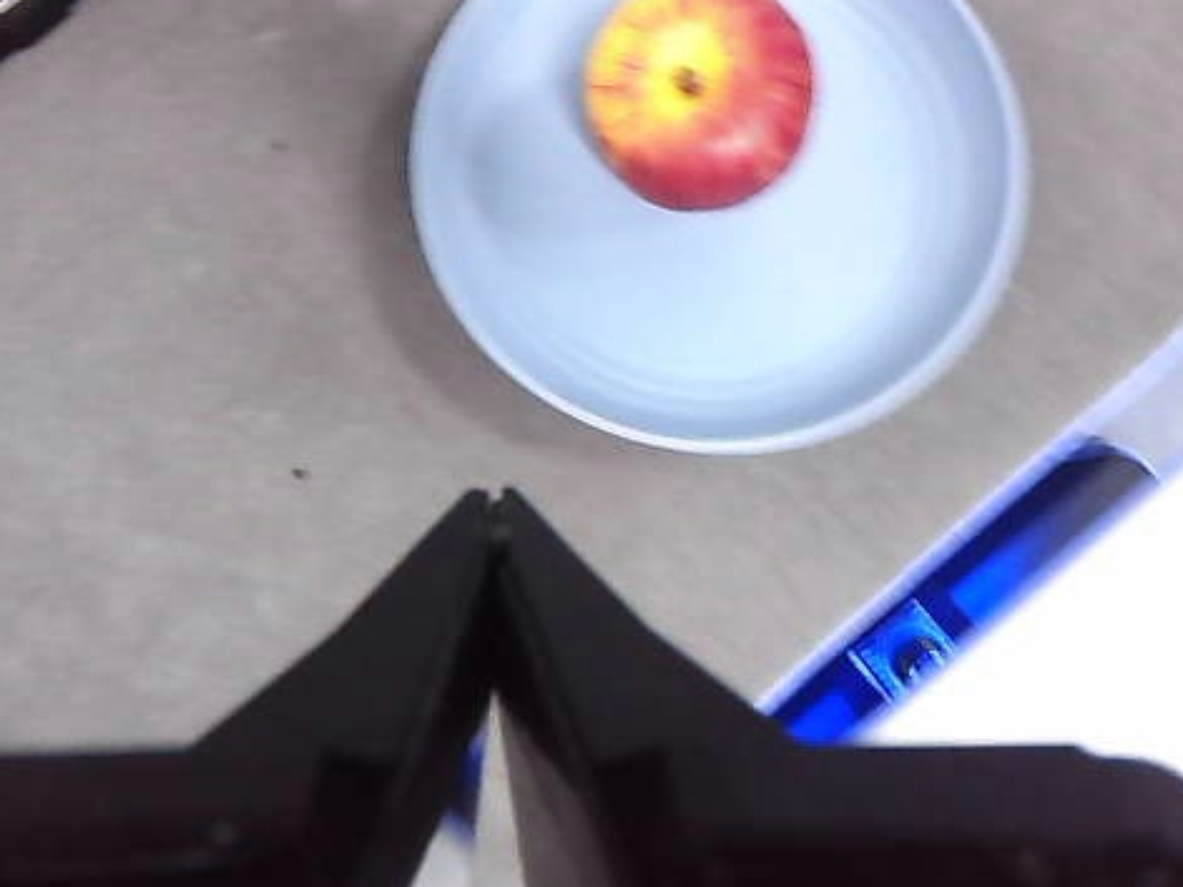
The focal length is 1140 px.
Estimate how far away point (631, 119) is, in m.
0.355
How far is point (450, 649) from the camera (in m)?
0.094
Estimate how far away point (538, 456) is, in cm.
39.0
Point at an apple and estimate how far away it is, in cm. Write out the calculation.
Pixel: (699, 74)
Edge pixels: (586, 92), (812, 92)
Size in pixels = 812 − 586 = 226 px
Physical size ≈ 7.0 cm
Distance from the camera = focal length × physical size / size in pixels = 1140 × 7.0 / 226 = 35.3 cm
